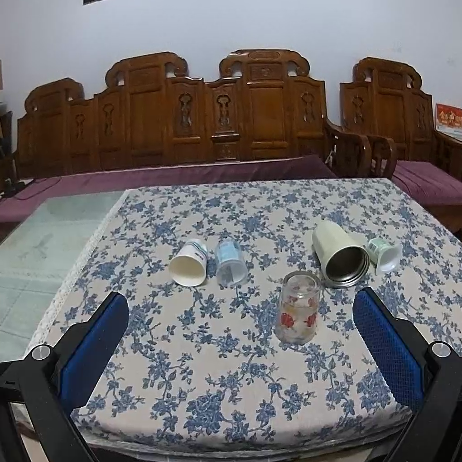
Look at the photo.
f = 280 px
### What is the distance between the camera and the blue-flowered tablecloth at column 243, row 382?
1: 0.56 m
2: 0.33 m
2

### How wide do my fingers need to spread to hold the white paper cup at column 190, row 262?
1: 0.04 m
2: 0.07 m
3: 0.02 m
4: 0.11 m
2

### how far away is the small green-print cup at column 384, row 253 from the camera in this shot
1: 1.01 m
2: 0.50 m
2

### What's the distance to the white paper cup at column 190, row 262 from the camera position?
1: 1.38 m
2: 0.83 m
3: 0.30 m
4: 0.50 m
4

